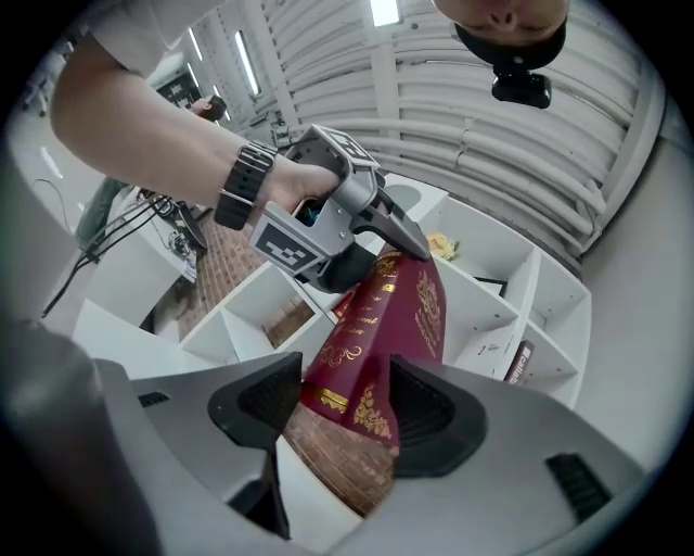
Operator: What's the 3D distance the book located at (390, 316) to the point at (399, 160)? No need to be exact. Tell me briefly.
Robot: Estimated: 155 centimeters.
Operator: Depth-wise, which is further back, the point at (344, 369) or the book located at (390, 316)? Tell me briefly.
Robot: The book located at (390, 316) is deeper.
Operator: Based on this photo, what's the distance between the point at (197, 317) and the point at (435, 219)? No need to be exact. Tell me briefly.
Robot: It's about 153 centimeters.
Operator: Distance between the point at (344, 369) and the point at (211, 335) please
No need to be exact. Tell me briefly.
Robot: I get 65 centimeters.
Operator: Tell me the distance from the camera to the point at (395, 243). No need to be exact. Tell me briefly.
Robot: About 17 centimeters from the camera.
